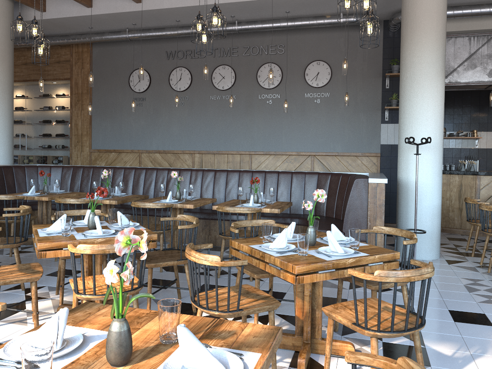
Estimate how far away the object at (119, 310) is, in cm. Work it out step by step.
Edges: (126, 227), (129, 360)
Actual size: about 39.9 cm
Apparent size = sqrt((129 - 126)^2 + (360 - 227)^2) = 133 px
Focal length: about 430 px
Distance from the camera = focal length * actual size / apparent size = 430 * 39.9 / 133 = 129.0 cm
